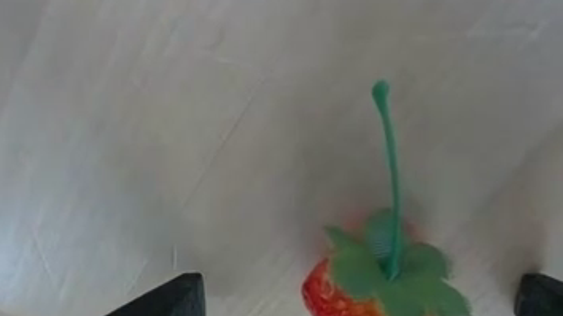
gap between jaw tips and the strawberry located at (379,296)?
16 mm in a straight line.
